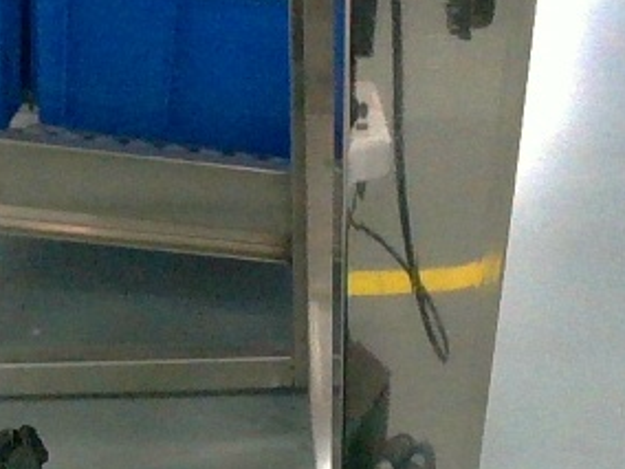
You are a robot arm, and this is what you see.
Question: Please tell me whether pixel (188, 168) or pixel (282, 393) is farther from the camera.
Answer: pixel (282, 393)

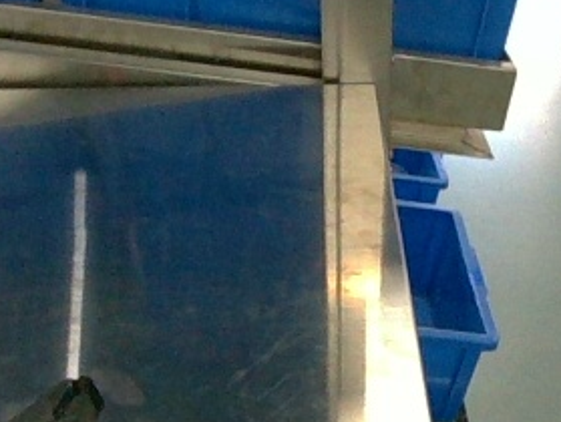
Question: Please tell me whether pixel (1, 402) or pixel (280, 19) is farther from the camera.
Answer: pixel (280, 19)

